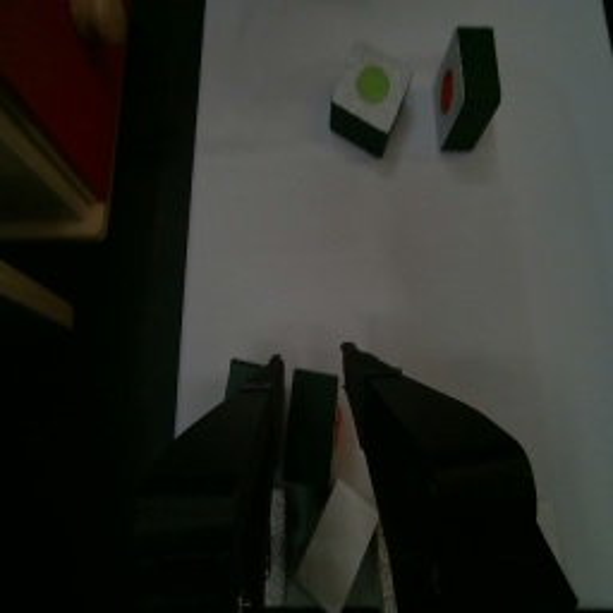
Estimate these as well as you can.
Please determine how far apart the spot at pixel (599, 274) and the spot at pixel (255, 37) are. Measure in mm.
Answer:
223
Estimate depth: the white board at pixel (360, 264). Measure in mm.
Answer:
201
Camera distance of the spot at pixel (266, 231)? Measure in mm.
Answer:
205
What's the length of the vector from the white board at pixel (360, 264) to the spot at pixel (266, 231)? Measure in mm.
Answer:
52
